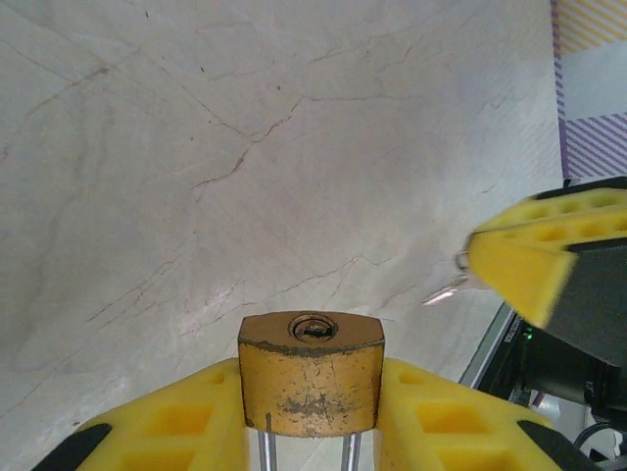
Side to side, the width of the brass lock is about 0.029 m.
